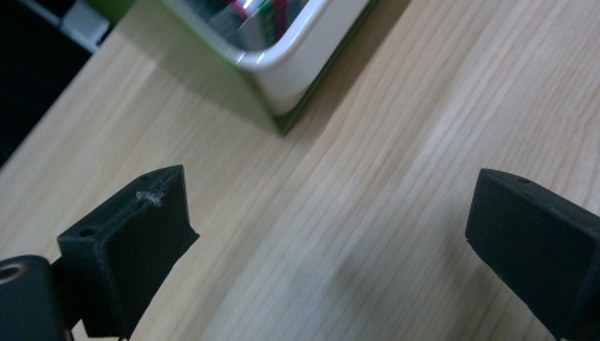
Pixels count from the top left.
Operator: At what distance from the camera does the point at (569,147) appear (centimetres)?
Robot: 10.7 cm
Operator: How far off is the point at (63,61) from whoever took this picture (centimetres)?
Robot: 152.5 cm
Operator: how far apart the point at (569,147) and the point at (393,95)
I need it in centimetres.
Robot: 7.0 cm
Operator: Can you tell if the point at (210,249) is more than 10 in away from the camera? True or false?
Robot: false
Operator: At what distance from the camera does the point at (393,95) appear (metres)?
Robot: 0.148 m
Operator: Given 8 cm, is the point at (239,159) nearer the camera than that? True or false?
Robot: false
